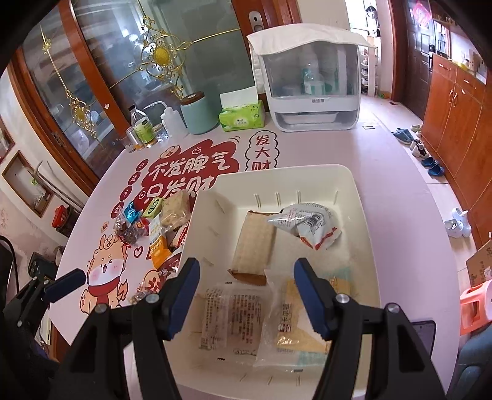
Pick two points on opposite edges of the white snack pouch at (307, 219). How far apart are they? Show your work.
Actual size ≈ 5.5 cm
Endpoints: (298, 236), (317, 204)
Size in pixels = √((317 - 298)² + (236 - 204)²) = 37 px
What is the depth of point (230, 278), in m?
0.282
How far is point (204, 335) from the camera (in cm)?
20.3
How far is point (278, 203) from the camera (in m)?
0.340
